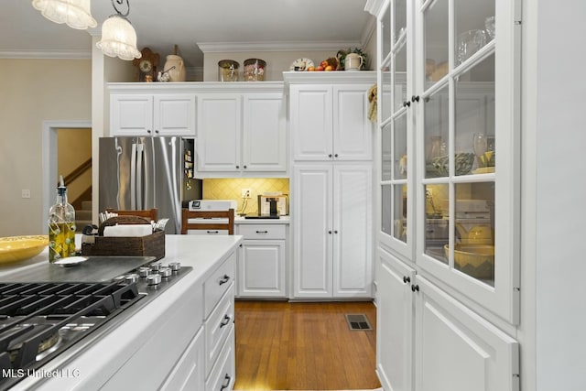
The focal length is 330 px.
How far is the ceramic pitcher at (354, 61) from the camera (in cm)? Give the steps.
Opposite edges: (344, 61), (363, 61)
True size ≈ 19.8 cm
Size in the image = 363 - 344 = 19 px
Distance from the camera = focal length * true size / size in the image = 330 * 19.8 / 19 = 343.9 cm
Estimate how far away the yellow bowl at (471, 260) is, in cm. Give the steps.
Opposite edges: (453, 261), (494, 261)
True size ≈ 11.6 cm
Size in the image = 494 - 453 = 41 px
Distance from the camera = focal length * true size / size in the image = 330 * 11.6 / 41 = 93.4 cm
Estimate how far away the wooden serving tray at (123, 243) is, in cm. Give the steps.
Opposite edges: (82, 234), (165, 239)
True size ≈ 31.8 cm
Size in the image = sqrt((165 - 82)^2 + (239 - 234)^2) = 83 px
Distance from the camera = focal length * true size / size in the image = 330 * 31.8 / 83 = 126.4 cm
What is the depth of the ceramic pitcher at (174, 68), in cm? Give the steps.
Opposite edges: (174, 54), (174, 82)
True size ≈ 32.7 cm
Size in the image = 82 - 54 = 28 px
Distance from the camera = focal length * true size / size in the image = 330 * 32.7 / 28 = 385.4 cm
